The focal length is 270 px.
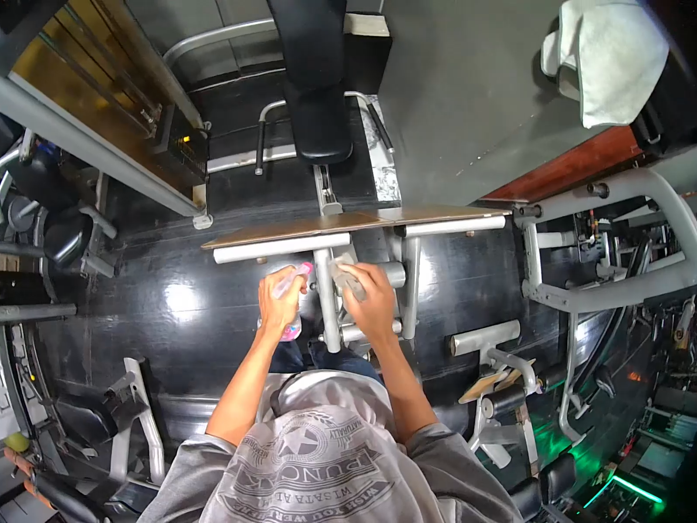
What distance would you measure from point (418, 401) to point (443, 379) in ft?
3.571

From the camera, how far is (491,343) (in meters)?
1.308

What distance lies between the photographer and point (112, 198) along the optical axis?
42.10 inches

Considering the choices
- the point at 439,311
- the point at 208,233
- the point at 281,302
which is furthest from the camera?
the point at 439,311

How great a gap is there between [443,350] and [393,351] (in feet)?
3.632

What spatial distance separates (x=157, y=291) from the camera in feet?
3.970

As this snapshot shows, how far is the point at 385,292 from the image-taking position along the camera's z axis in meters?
0.441

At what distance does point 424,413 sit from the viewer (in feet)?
1.276

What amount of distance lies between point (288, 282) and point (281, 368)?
30.7cm

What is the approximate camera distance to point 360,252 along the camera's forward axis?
136.2 cm

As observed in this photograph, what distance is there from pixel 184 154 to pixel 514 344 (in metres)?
2.013

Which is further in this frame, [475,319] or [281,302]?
[475,319]

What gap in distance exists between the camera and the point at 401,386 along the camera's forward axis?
16.36 inches

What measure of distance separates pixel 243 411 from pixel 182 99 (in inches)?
50.07

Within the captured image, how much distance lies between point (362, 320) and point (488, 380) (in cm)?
111.2

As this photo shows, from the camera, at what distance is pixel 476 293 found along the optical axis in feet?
4.753

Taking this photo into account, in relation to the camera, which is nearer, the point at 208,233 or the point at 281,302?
the point at 281,302

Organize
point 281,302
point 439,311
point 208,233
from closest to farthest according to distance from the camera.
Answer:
point 281,302 < point 208,233 < point 439,311

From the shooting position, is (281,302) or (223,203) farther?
(223,203)

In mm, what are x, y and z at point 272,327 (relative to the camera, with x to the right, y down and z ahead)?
(-121, 105, 407)

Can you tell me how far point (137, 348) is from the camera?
114.6 cm

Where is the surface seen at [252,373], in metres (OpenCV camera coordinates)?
(-0.141, 0.169, 0.358)

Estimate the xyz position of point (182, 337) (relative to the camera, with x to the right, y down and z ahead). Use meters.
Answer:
(-0.897, 0.415, 1.216)
